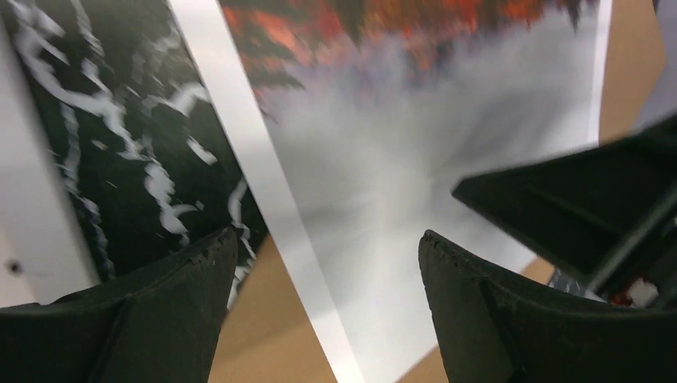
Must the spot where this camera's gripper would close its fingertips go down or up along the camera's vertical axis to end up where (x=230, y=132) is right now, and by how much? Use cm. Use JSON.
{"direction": "up", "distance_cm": 4.2}

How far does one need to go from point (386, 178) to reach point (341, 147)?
0.04 metres

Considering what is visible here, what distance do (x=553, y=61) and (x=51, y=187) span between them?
0.29 metres

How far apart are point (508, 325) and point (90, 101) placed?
0.14m

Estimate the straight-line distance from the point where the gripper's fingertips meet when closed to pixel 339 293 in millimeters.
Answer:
58

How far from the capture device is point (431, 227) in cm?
21.9

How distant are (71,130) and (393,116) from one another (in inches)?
5.34

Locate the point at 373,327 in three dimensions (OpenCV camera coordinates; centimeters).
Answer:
(2.6, 8.4, 21.7)

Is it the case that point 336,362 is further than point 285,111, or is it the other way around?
point 336,362

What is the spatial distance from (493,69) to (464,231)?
106 millimetres

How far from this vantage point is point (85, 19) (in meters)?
0.10

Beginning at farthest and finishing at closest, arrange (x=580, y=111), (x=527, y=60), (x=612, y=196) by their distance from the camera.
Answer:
(x=580, y=111) → (x=527, y=60) → (x=612, y=196)

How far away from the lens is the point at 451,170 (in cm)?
21.3

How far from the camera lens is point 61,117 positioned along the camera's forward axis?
0.357 ft

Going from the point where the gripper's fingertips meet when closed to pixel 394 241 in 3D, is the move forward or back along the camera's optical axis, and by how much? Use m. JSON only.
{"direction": "forward", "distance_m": 0.056}

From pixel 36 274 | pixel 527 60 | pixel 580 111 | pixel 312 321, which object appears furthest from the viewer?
pixel 580 111

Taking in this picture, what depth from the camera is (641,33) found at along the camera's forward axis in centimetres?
29.3

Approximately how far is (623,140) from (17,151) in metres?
0.22

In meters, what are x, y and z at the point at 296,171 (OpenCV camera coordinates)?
(-0.016, -0.011, 0.158)

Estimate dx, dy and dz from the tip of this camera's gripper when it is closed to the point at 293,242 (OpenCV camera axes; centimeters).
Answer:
(-1.6, 0.5, 1.8)

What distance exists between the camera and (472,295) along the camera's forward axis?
0.306ft

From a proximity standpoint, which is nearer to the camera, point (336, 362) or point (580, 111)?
point (336, 362)

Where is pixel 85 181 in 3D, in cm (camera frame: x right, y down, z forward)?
(-8.5, -0.5, 11.7)

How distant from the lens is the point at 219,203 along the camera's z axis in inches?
5.65

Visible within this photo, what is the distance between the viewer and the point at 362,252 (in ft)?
0.63

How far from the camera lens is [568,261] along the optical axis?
143 mm

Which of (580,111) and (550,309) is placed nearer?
(550,309)
